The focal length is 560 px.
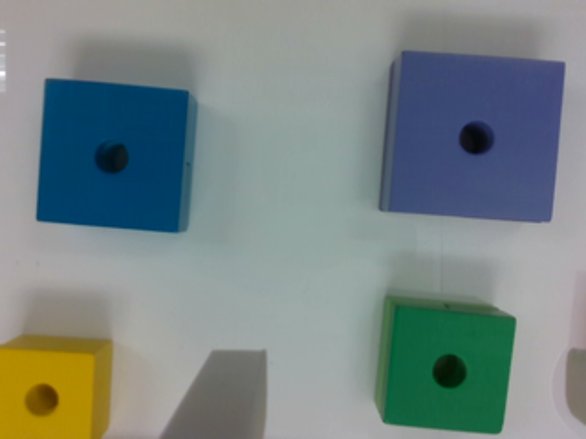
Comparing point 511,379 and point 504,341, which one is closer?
point 504,341

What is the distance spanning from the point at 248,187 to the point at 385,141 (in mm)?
76

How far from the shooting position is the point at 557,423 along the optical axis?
0.30 m

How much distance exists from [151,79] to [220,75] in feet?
0.12

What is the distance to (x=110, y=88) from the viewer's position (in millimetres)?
265

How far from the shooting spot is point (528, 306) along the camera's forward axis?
30.0cm

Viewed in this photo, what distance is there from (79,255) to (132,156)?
6.8 centimetres

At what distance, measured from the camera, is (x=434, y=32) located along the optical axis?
11.56 inches

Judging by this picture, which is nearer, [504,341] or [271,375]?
[504,341]

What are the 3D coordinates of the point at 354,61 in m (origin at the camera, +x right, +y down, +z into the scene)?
(0.031, -0.082, 0.294)

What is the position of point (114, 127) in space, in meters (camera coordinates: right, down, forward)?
(-0.085, -0.043, 0.266)

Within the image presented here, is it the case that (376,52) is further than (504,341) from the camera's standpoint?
Yes

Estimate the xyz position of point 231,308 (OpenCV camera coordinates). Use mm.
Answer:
(-33, 48, 299)

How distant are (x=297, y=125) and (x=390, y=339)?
11.9 centimetres

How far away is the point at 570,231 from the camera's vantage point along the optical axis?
0.978 ft

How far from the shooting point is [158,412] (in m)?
0.30

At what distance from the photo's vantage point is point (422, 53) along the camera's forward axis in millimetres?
265

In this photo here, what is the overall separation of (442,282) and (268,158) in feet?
0.37

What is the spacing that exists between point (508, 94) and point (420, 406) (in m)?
0.15

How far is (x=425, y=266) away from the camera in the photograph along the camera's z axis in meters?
0.30

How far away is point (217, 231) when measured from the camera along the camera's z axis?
0.30 m
